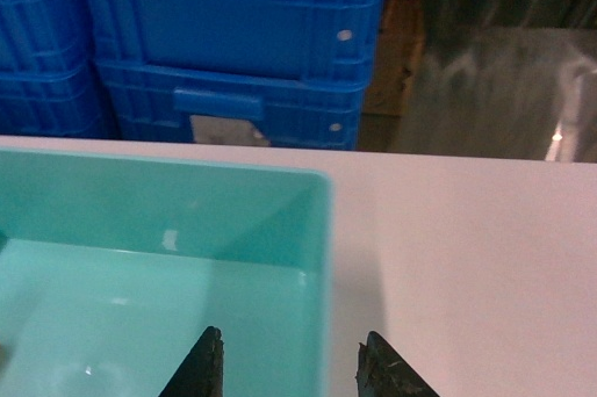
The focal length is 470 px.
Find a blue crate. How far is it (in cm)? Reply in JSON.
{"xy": [295, 17], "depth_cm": 45.7}
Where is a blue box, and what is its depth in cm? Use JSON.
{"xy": [297, 114], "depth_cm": 53.1}
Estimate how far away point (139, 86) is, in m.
0.551
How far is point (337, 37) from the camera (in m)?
0.463
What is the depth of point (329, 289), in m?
0.253
